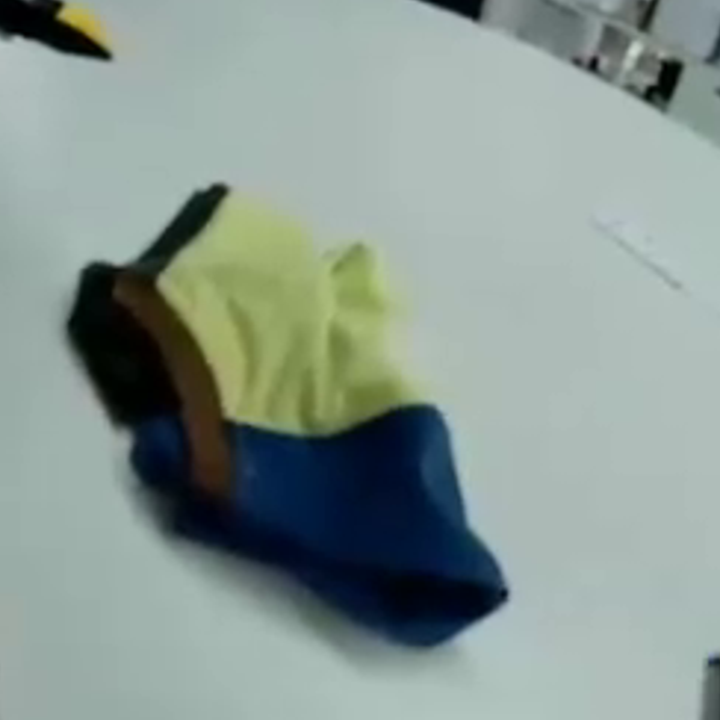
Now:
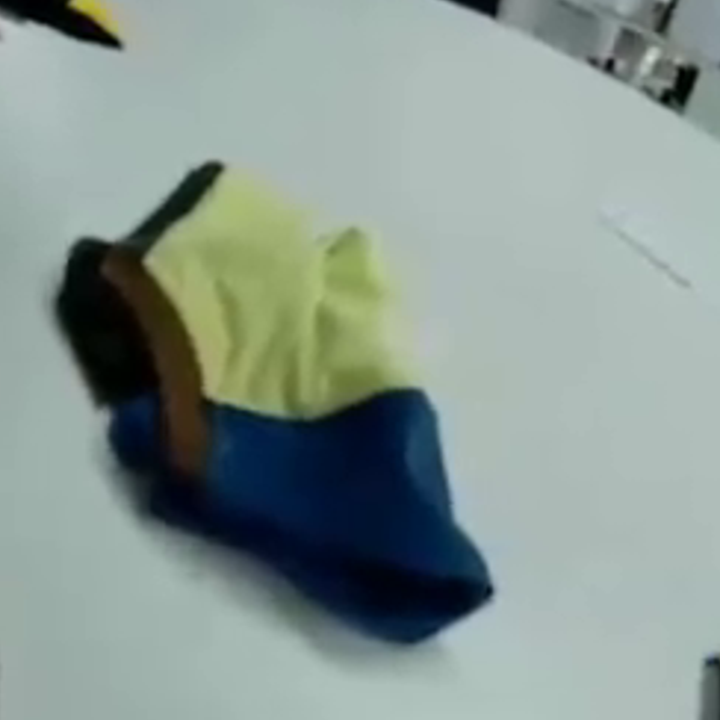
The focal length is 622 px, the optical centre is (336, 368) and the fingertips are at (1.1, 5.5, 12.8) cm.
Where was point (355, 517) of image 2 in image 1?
[374, 532]
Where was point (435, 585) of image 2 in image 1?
[451, 589]
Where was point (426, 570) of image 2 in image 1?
[442, 575]
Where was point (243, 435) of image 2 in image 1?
[264, 455]
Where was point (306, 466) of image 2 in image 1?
[326, 483]
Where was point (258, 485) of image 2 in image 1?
[281, 503]
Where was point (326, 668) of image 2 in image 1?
[344, 673]
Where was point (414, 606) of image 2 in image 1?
[431, 611]
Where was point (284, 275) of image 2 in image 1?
[296, 295]
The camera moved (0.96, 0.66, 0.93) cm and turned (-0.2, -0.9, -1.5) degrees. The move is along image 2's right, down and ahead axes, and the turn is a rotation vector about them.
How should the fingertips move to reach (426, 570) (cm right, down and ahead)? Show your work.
Match in image 1: (442, 575)
Lens distortion: too large to triangulate
Depth by eye ≈ 20.7 cm
Right of the camera ≈ 3.1 cm
Down from the camera ≈ 7.1 cm
From the fingertips = (right, down, depth) − fingertips = (3.1, 7.1, 20.7) − (1.1, 5.5, 12.8) = (2.0, 1.6, 7.9) cm
Between the fingers? no
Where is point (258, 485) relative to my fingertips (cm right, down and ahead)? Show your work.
Match in image 1: (281, 503)
Lens distortion: small
Corrected for the turn = (281, 503) rotated by (0.2, 0.9, 1.5) degrees = (287, 499)
Shift in x = 287 − 258 = 29 px
Pixels from centre = 287 − 336 = -49 px
Depth = (focal length × move right − pixels from centre × move ahead) / shift = (622 × 0.96 − (-49) × 0.93) / 29 = (597.12 − (-45.57)) / 29 = 642.69 / 29 = 22.2 cm
Right of the camera ≈ -2.9 cm
Down from the camera ≈ 4.3 cm
From the fingertips = (right, down, depth) − fingertips = (-2.9, 4.3, 22.2) − (1.1, 5.5, 12.8) = (-4.0, -1.2, 9.4) cm
Between the fingers? no
